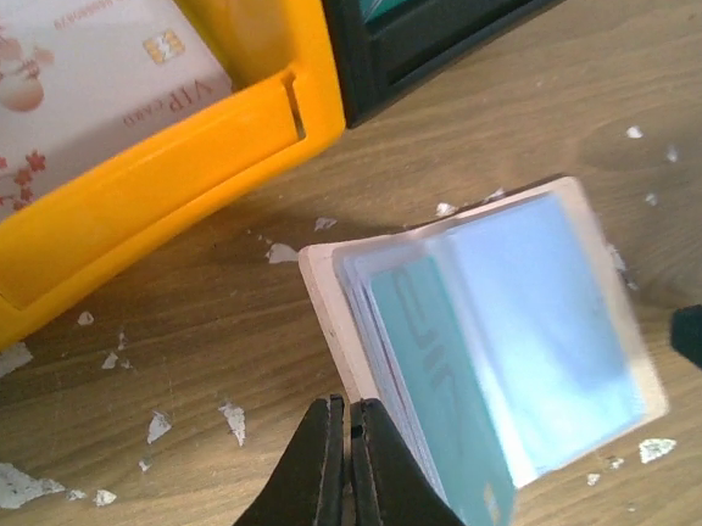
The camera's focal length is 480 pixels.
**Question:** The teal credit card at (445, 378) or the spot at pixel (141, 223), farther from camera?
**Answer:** The teal credit card at (445, 378).

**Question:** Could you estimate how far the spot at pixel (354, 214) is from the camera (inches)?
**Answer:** 7.1 inches.

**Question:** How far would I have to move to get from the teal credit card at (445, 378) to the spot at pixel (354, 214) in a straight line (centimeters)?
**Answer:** 6.7 centimeters.

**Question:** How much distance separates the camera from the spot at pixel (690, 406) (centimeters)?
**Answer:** 20.4 centimeters.

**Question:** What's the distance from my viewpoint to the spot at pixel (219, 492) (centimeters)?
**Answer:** 15.4 centimeters.

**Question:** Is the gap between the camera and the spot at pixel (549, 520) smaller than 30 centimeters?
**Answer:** Yes.

